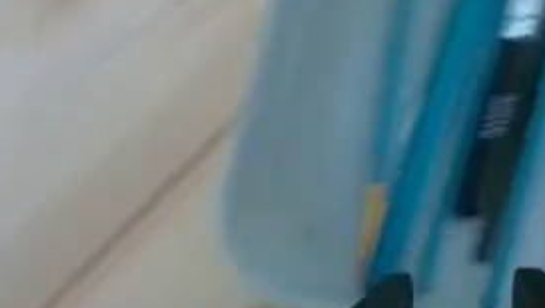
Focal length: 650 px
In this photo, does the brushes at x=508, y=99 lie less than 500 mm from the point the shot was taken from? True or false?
True.
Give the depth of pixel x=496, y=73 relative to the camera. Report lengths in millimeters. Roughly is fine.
Around 224 mm.
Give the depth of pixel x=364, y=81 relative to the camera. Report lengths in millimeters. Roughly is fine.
Pixel x=364, y=81 sits about 233 mm away.
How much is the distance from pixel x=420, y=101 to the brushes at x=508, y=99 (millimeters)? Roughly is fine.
~31 mm
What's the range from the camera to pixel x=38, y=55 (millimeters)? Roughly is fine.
Roughly 271 mm.
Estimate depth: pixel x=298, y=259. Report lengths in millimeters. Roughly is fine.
Roughly 226 mm.
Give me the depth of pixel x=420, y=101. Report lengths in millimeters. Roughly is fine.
225 mm or so.
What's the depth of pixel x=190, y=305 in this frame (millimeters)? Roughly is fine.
I'd estimate 234 mm.
